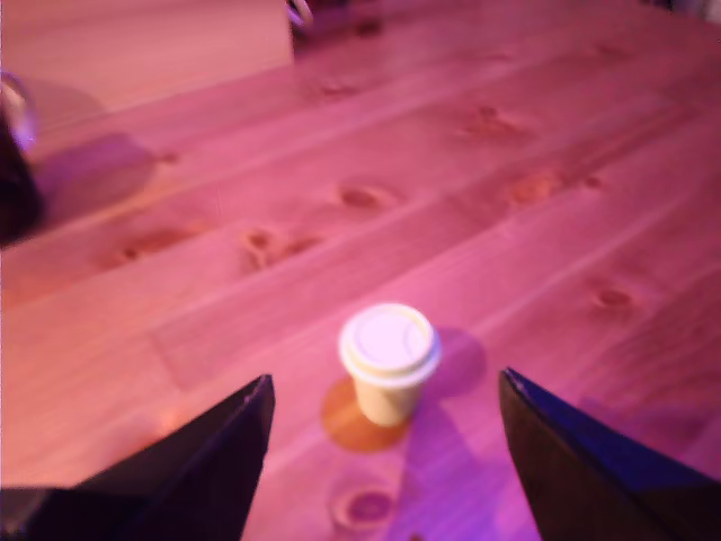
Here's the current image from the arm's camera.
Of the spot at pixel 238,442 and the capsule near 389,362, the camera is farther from the capsule near 389,362.
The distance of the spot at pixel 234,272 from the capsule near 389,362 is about 5.2 inches.
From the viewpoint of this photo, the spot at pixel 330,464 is 8.0 inches away.
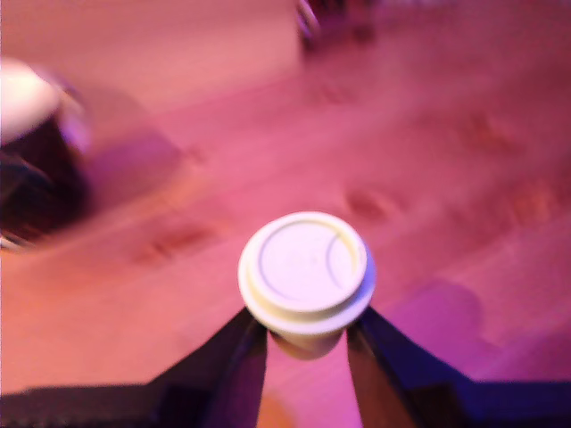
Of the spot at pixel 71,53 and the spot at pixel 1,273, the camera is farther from the spot at pixel 71,53.
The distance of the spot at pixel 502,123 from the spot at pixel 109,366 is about 13.5 inches.
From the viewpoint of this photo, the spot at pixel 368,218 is 10.5 inches away.
